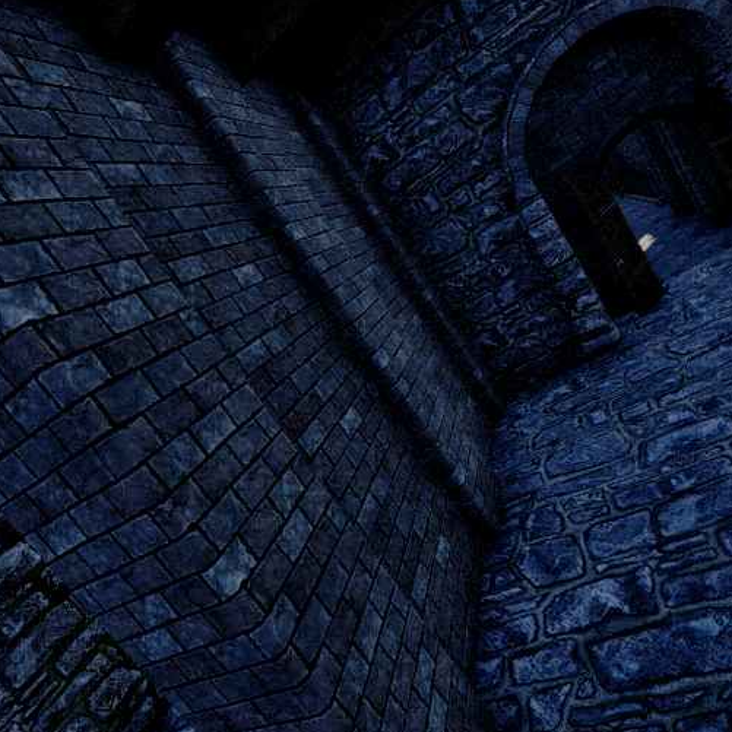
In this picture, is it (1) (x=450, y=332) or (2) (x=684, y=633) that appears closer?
(2) (x=684, y=633)

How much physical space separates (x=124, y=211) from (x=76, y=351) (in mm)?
1335

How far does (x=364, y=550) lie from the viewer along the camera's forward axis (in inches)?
123

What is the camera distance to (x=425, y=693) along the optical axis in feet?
9.79

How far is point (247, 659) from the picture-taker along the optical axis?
7.82ft

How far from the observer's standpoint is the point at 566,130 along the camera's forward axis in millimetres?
7338

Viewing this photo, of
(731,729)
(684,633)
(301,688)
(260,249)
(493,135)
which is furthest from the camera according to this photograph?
(493,135)

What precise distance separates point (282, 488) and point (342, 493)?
855mm

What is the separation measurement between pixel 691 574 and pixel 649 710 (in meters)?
1.02

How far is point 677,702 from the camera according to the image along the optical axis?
2.81 meters

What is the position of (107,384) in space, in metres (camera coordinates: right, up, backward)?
(-1.17, -0.08, -2.20)

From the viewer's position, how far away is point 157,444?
2.27 m

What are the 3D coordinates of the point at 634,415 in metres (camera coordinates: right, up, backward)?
(3.21, -0.58, -5.42)

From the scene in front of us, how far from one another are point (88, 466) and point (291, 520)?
108 centimetres

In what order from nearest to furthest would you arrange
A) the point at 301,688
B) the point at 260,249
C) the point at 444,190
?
the point at 301,688, the point at 260,249, the point at 444,190

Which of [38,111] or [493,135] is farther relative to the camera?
[493,135]

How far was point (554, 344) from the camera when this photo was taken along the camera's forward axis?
24.4 ft

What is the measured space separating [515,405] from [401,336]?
319 centimetres

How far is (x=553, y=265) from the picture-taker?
6.78m

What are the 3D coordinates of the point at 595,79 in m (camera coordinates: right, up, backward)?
(3.62, 4.51, -6.96)

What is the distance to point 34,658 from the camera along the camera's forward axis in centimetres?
537

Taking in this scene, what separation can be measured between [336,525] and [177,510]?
1.12 meters

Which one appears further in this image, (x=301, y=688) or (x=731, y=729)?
(x=731, y=729)
